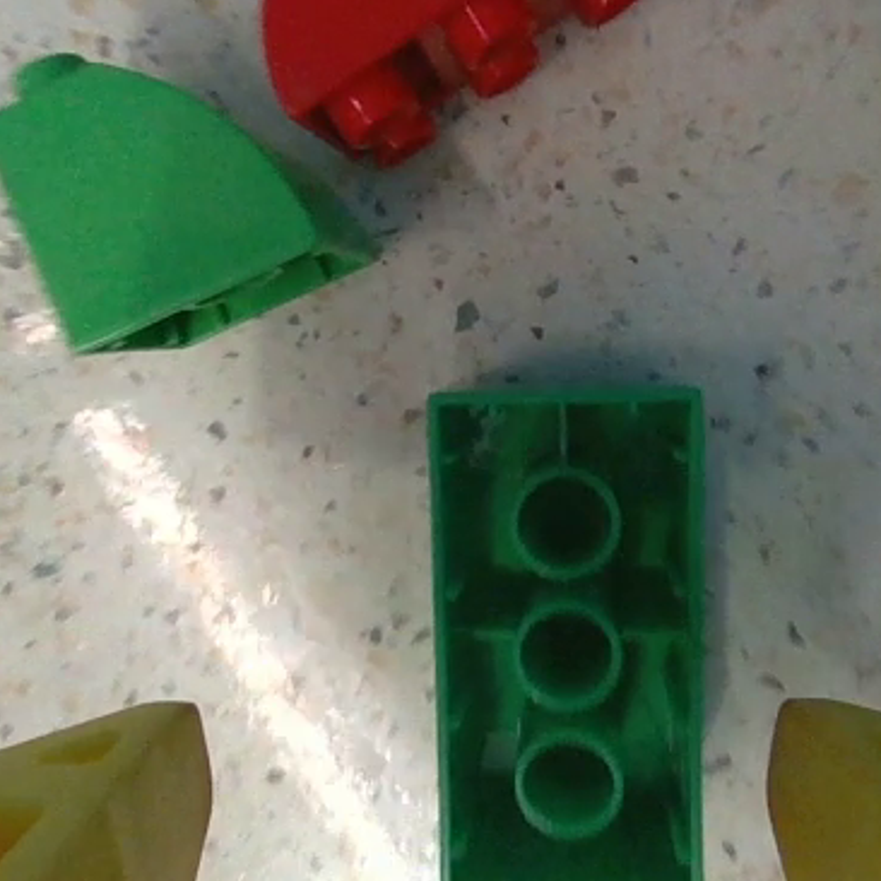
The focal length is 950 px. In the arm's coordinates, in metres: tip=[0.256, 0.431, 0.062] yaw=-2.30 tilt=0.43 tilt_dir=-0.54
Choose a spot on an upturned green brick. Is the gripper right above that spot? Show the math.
Upturned green brick: pixel (566, 643)
Spot straight below the gripper: (501, 676)
Offset right in the picture ~ 0.008 m
Offset up in the picture ~ 0.002 m
Picture right, in the arm's axes = (cos(yaw), sin(yaw)) = (cos(-2.30), sin(-2.30)) = (-0.666, -0.746)
Picture up, in the arm's axes = (-sin(yaw), cos(yaw)) = (0.746, -0.666)
Move = offset right * picture right + offset up * picture up = 0.008 * (-0.666, -0.746) + 0.002 * (0.746, -0.666) = (-0.004, -0.007) m
New position = tip + move = (0.256, 0.431) + (-0.004, -0.007) = (0.252, 0.424) m
Length of the move = sqrt((-0.004)**2 + (-0.007)**2) = 0.008 m
Lined up (within 0.02 m)? 0.008 < 0.02, so yes
